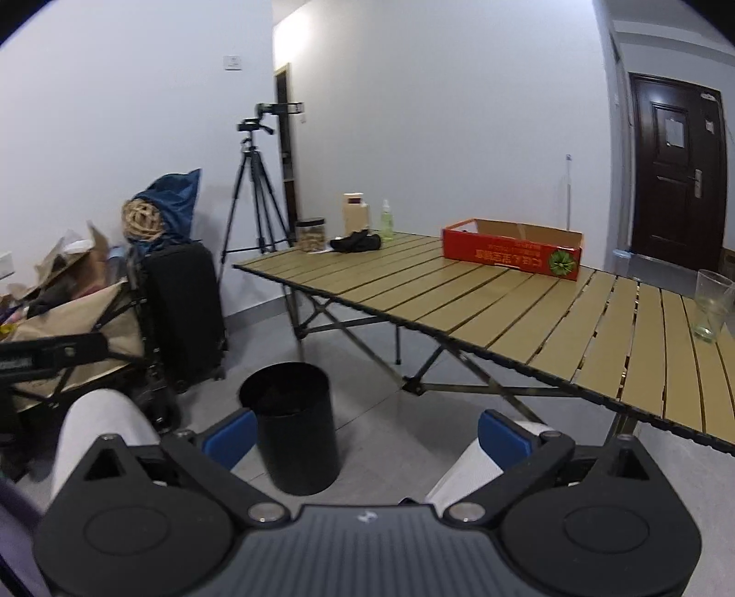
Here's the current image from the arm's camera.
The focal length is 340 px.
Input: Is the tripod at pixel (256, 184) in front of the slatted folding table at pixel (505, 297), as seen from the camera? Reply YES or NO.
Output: NO
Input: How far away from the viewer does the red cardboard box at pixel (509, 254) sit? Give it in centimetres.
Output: 69.1 centimetres
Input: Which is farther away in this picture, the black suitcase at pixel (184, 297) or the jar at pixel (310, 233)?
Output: the black suitcase
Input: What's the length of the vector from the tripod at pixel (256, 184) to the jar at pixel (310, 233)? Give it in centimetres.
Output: 54.3 centimetres
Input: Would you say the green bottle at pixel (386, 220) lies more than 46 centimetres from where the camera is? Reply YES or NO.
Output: YES
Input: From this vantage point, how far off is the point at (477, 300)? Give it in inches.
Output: 21.8 inches
